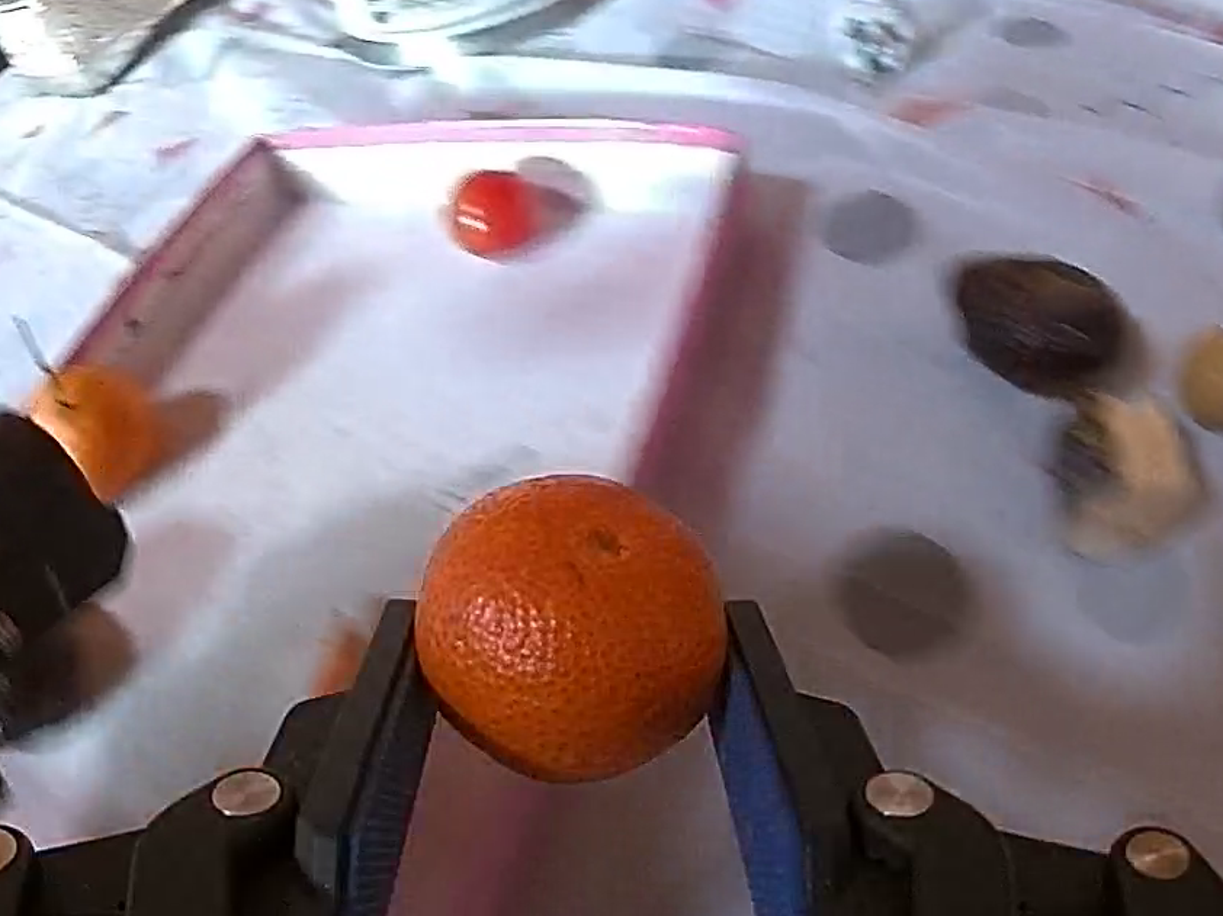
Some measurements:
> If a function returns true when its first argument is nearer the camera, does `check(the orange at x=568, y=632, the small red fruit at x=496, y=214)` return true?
yes
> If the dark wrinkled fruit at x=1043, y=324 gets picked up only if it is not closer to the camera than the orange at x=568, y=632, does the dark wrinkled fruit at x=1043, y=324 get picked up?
yes
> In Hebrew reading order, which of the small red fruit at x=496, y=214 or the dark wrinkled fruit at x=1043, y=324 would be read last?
the small red fruit
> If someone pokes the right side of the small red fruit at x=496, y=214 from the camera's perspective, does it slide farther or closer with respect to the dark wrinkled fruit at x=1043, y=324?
farther
